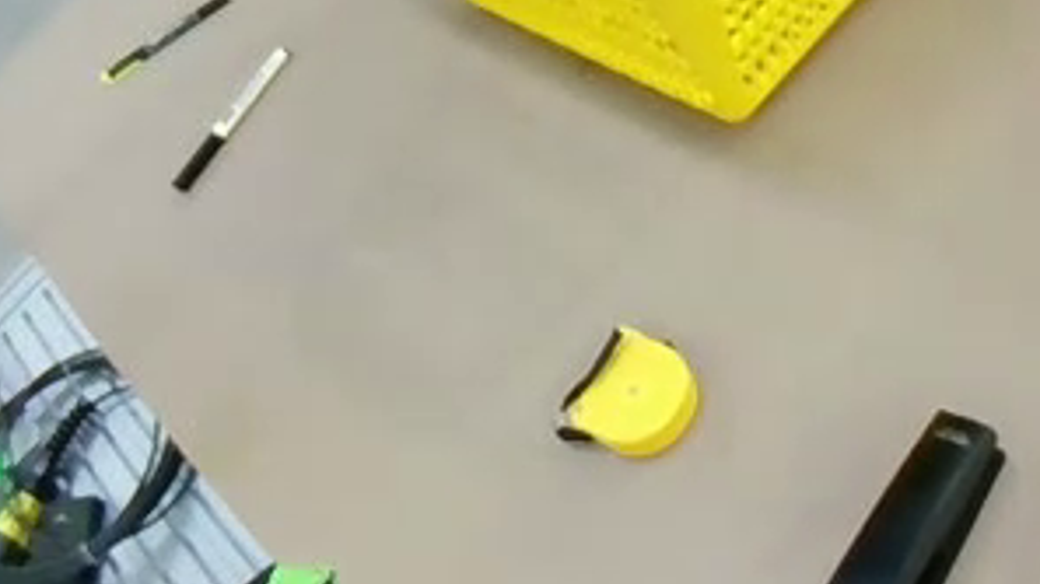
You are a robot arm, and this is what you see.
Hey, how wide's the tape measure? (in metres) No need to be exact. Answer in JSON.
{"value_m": 0.06}

